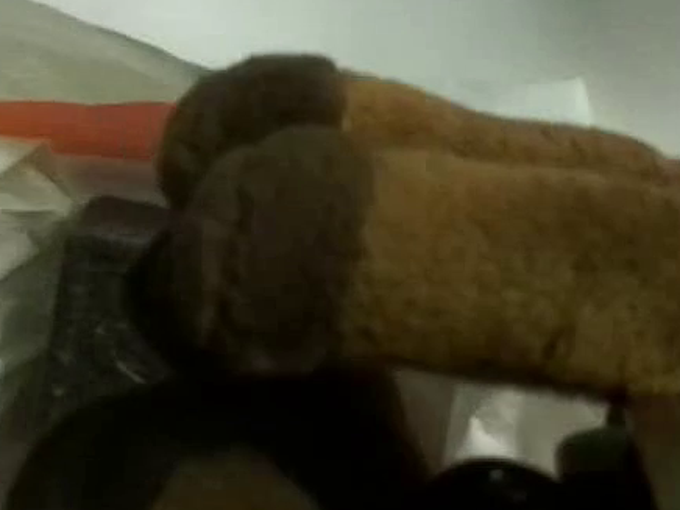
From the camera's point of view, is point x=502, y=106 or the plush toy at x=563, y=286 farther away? point x=502, y=106
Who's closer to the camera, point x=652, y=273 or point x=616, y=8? point x=652, y=273
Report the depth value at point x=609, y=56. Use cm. approx. 29.5 centimetres
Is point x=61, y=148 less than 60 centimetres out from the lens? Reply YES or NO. YES
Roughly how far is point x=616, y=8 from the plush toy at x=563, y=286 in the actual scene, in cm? approx. 19.0 centimetres
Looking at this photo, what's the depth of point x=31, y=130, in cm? approx. 29.8 centimetres
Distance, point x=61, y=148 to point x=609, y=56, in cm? approx. 14.2 centimetres
